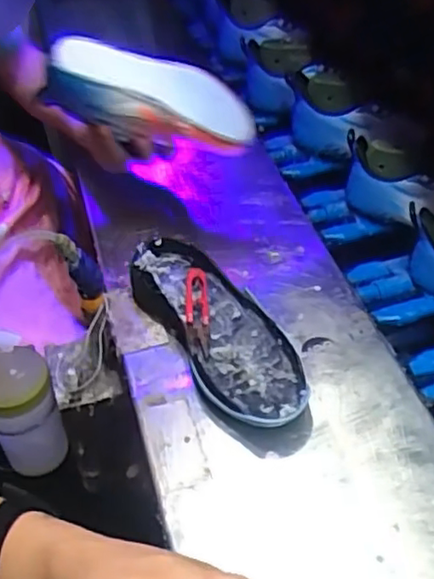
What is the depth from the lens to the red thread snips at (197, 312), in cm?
60.9
